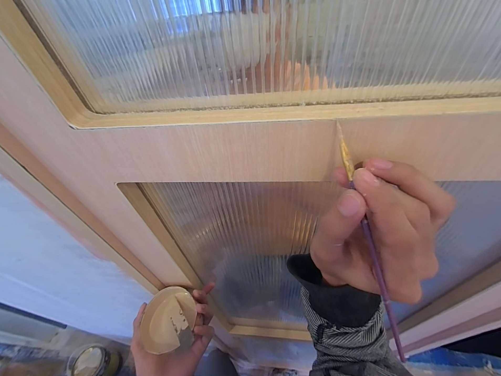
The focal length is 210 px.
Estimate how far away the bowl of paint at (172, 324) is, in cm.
32.5
